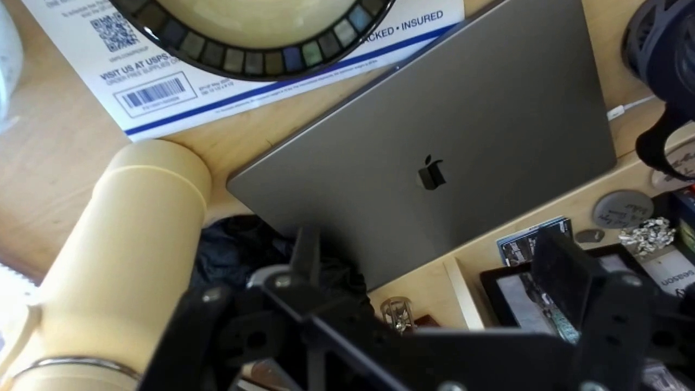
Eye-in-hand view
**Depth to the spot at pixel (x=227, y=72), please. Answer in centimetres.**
about 27.7 cm

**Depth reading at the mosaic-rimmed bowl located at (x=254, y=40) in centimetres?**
about 30.2 cm

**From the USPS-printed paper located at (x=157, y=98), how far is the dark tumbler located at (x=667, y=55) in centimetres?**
about 42.3 cm

